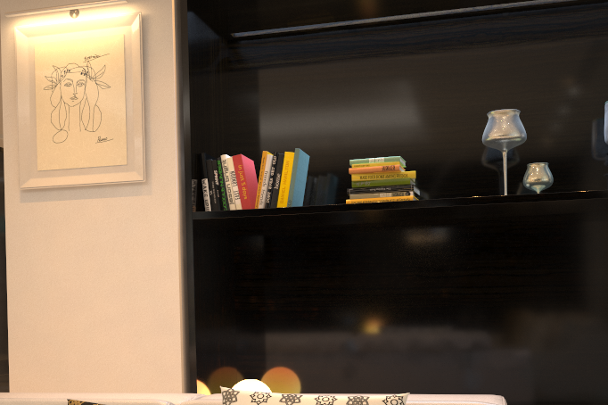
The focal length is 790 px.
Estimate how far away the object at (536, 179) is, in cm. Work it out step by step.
Edge pixels: (538, 162), (538, 193)
Physical span ≈ 12.9 cm
Apparent span = 193 − 162 = 31 px
Distance from the camera = focal length × physical span / apparent span = 790 × 12.9 / 31 = 328.7 cm
